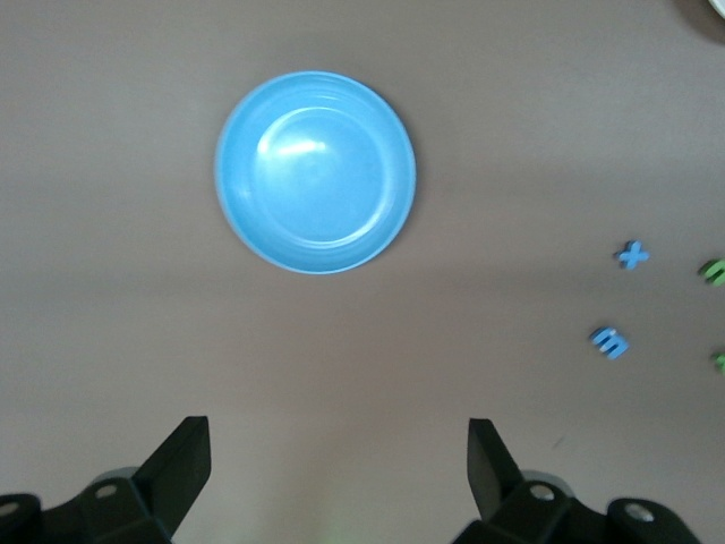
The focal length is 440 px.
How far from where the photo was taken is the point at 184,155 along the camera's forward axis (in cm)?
46.2

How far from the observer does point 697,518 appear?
564mm

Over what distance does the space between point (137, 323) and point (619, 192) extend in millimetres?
558

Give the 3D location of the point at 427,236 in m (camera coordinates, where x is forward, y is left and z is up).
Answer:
(0.474, -0.066, 0.044)

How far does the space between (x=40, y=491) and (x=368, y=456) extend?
1.512ft

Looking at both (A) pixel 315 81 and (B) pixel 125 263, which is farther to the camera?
(B) pixel 125 263

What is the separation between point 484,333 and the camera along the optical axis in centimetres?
50.4

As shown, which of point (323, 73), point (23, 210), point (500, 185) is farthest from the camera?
point (23, 210)

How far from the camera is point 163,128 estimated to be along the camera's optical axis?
454 millimetres

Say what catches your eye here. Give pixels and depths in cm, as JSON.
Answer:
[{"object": "blue plate", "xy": [316, 173], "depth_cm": 45.3}]

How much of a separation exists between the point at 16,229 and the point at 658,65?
69.7 centimetres

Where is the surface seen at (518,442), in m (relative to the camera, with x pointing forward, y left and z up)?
(0.544, -0.189, -0.206)

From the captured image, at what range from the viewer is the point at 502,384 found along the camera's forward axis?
1.711 feet

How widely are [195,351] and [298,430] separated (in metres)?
0.160

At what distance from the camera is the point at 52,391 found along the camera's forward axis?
554mm

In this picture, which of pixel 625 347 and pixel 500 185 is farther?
pixel 625 347

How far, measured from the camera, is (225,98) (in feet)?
1.453

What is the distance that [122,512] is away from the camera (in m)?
0.096
